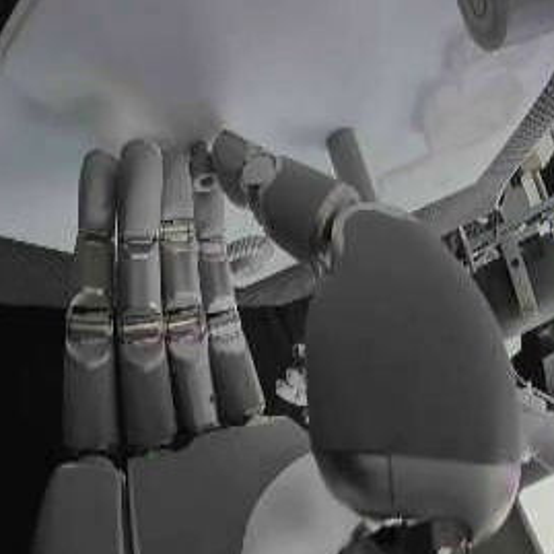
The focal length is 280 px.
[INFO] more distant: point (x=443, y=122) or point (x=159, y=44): Point (x=443, y=122)
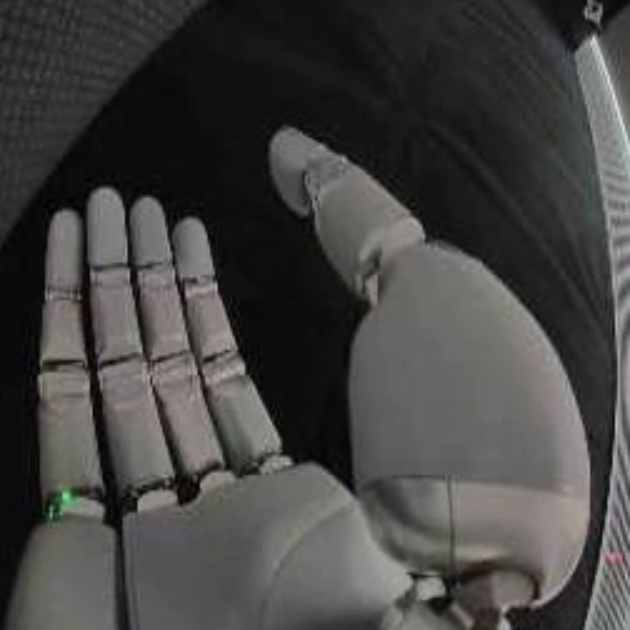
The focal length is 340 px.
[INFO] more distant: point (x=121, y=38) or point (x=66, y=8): Point (x=121, y=38)
